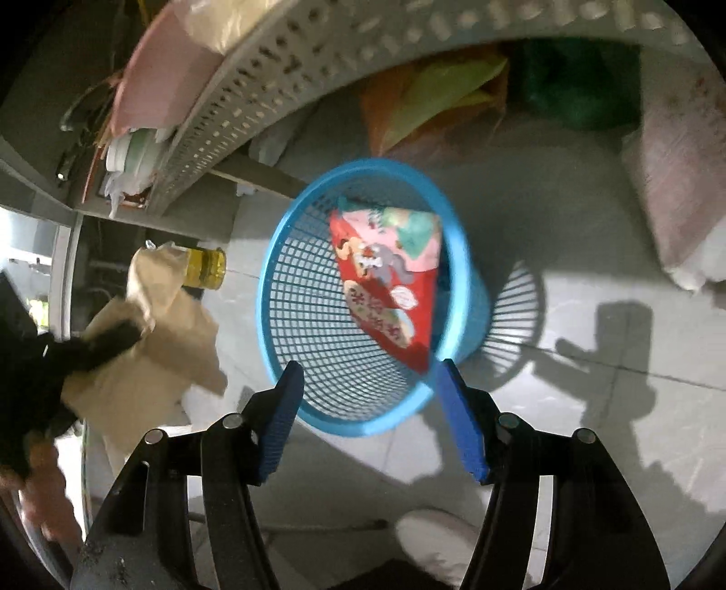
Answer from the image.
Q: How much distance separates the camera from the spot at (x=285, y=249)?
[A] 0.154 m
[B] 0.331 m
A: [B]
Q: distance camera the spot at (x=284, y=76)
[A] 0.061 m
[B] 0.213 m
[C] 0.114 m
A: [C]
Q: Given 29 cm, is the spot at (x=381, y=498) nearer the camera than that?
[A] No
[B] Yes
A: [A]
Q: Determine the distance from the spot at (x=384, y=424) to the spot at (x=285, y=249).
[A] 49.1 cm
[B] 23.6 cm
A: [B]
